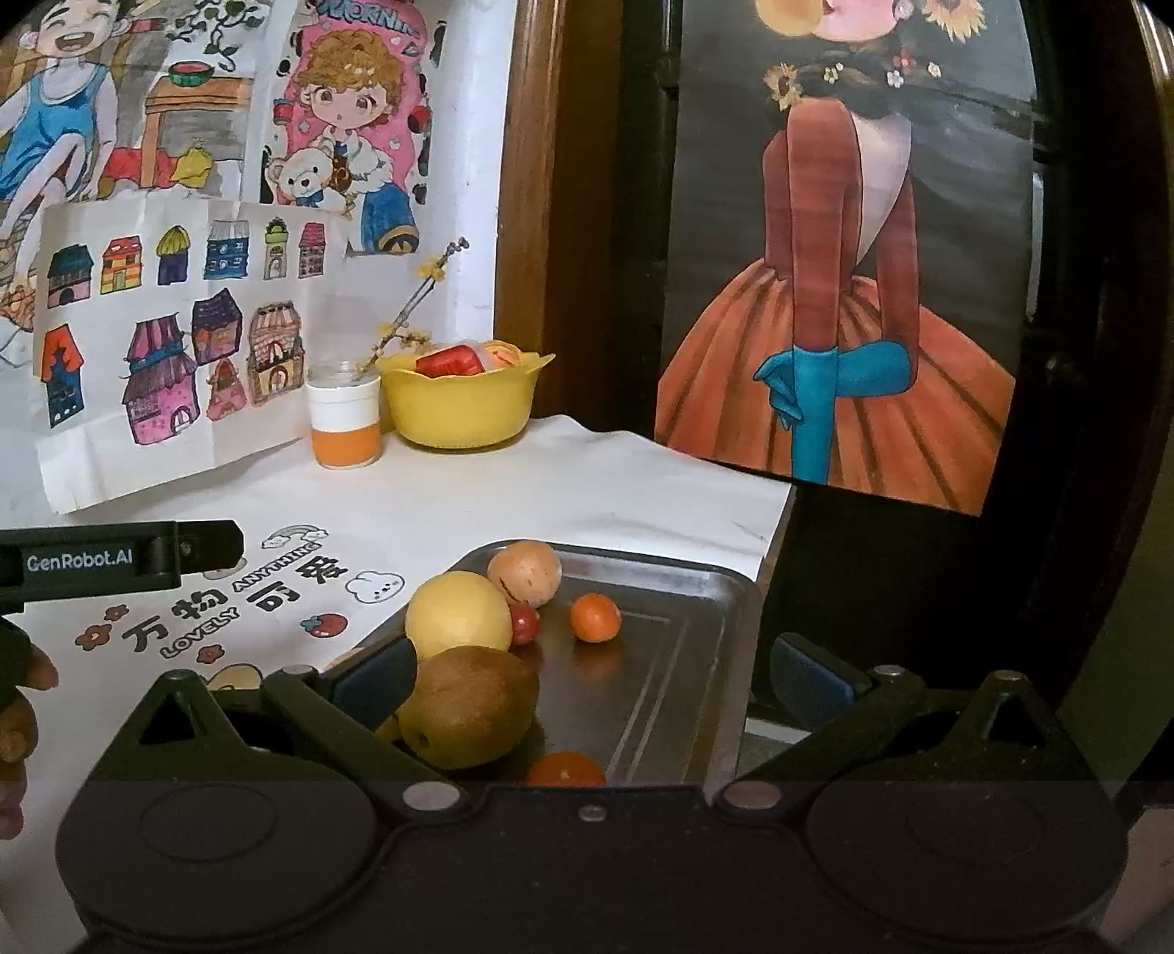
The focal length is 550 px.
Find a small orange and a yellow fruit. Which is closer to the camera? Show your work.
Small orange: pixel (596, 618), depth: about 30.0 cm
Yellow fruit: pixel (459, 617), depth: about 25.6 cm
Depths: 25.6 < 30.0
Closer: yellow fruit
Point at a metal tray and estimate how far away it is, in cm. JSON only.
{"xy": [734, 588], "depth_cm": 34.1}
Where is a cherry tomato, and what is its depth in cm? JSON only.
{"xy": [525, 624], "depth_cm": 29.7}
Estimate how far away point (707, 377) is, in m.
0.861
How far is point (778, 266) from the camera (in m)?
0.753
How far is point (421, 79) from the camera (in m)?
0.522
